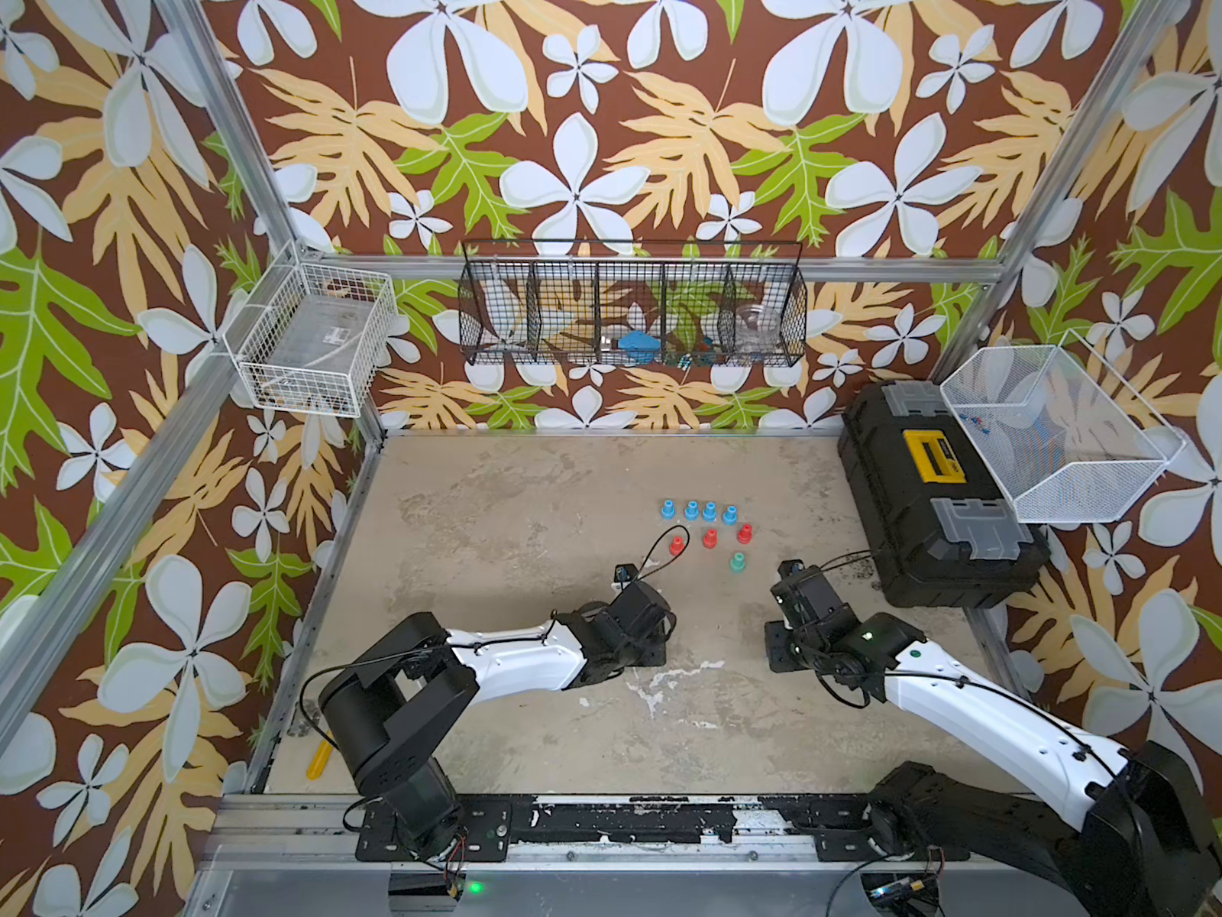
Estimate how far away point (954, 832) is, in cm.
59.1
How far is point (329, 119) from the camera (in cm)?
78.8
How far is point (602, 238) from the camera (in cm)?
92.5
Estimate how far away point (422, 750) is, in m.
0.465
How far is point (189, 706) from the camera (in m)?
0.717
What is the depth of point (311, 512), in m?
1.022
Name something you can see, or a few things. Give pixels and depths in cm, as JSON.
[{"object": "black toolbox", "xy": [916, 477], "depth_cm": 92.3}, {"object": "black wire basket", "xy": [567, 303], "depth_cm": 98.9}, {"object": "black base rail", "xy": [574, 827], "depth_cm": 76.7}, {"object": "white mesh basket", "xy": [1064, 439], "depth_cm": 83.5}, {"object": "white wire basket", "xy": [308, 340], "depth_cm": 87.0}]
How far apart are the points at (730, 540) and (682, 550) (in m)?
0.098
